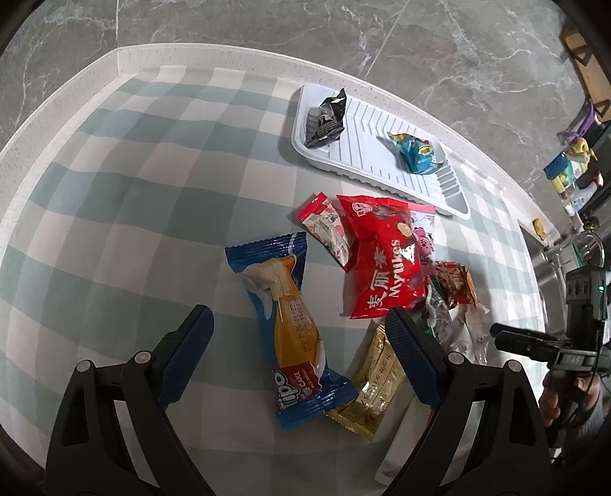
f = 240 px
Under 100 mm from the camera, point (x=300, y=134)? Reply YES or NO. NO.
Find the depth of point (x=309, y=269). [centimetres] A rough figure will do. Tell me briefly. Seen from the camera, point (x=309, y=269) lies at a depth of 19 cm.
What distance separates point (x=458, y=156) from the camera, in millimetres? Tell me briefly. The depth of point (x=458, y=156) is 415 mm.
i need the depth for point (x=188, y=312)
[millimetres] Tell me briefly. Point (x=188, y=312) appears at a camera distance of 142 mm.
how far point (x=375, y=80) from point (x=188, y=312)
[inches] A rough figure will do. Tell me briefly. A straight line from point (x=375, y=80) to point (x=188, y=312) would be 16 in long.
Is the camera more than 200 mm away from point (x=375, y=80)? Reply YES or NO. YES.
